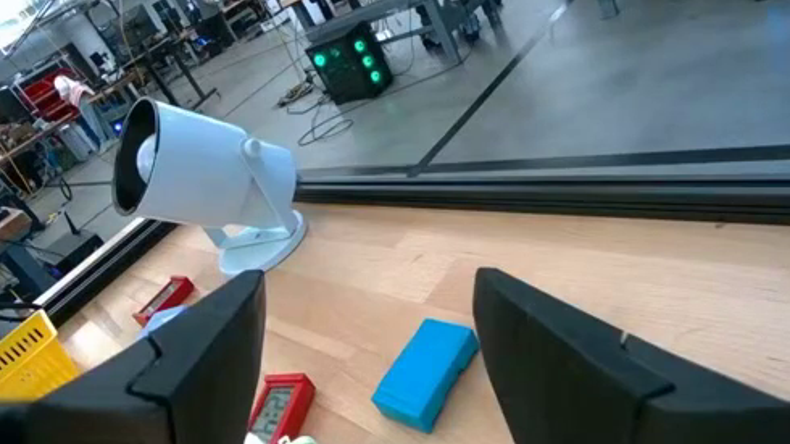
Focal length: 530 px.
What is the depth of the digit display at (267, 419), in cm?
31.6
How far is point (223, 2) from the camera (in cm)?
482.1
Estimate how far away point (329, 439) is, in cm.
30.1
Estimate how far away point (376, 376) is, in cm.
32.3
